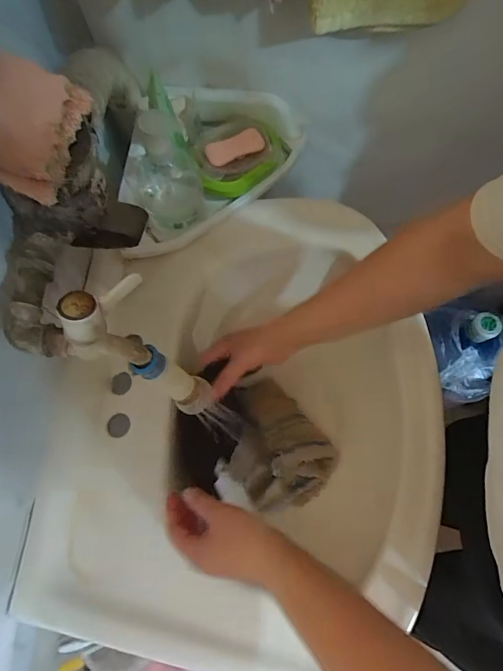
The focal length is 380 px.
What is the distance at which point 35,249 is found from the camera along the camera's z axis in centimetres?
32.5

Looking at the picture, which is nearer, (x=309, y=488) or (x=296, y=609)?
(x=296, y=609)

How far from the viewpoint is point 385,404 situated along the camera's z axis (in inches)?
19.62

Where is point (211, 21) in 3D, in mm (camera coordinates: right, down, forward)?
(-47, -375, 451)

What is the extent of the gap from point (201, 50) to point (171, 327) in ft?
1.20

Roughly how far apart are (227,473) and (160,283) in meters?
0.29

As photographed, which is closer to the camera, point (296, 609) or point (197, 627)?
point (296, 609)

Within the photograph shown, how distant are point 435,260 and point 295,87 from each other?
0.34m

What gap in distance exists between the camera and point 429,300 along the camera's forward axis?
0.38 meters

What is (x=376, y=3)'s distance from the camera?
0.39 meters

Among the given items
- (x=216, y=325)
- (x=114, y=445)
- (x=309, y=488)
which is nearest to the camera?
(x=114, y=445)

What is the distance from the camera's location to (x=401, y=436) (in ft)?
1.58

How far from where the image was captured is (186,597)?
41.1 cm

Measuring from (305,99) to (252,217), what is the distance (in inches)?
7.23

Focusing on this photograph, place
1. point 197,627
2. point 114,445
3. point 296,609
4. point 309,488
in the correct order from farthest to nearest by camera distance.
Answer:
1. point 309,488
2. point 114,445
3. point 197,627
4. point 296,609

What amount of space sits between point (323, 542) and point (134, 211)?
1.503 ft

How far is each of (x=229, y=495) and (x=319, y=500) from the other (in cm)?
12.7

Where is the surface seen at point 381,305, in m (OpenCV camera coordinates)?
(0.138, -0.032, 0.395)

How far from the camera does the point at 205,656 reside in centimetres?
37.0

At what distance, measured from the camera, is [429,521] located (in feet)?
1.40

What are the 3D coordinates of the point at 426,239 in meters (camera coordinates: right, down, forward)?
(0.167, -0.092, 0.357)

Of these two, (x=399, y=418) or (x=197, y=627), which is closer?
(x=197, y=627)

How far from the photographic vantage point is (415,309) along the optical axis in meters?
0.40
